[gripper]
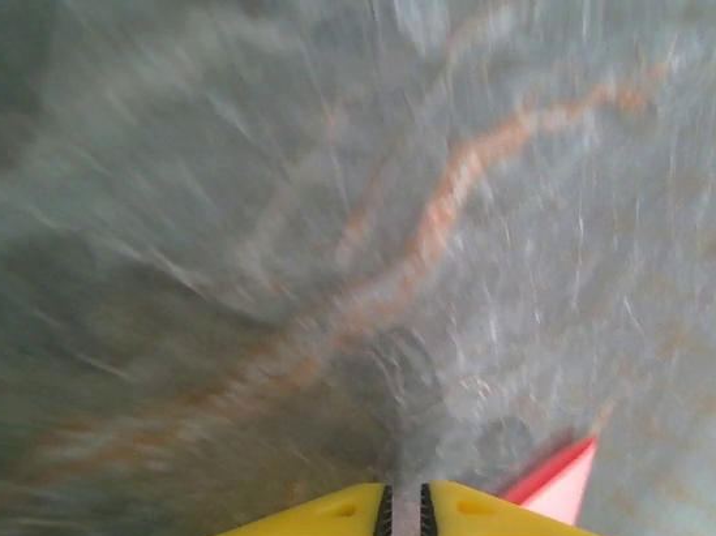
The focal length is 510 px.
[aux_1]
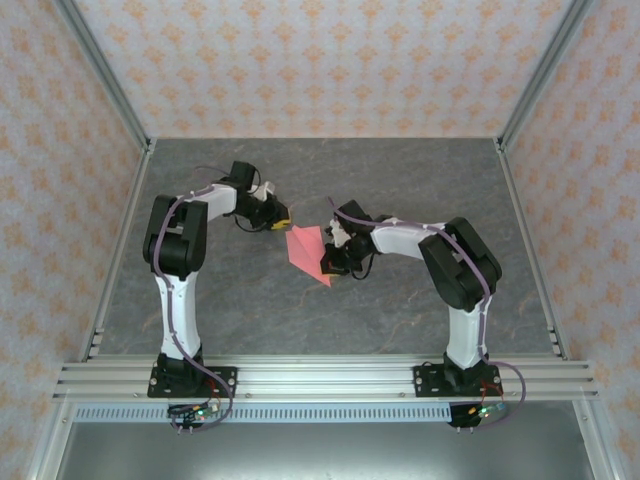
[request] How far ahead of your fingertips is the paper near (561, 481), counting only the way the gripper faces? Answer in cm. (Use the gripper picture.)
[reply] It's 4.5 cm.
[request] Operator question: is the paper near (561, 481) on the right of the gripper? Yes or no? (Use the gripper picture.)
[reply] Yes.
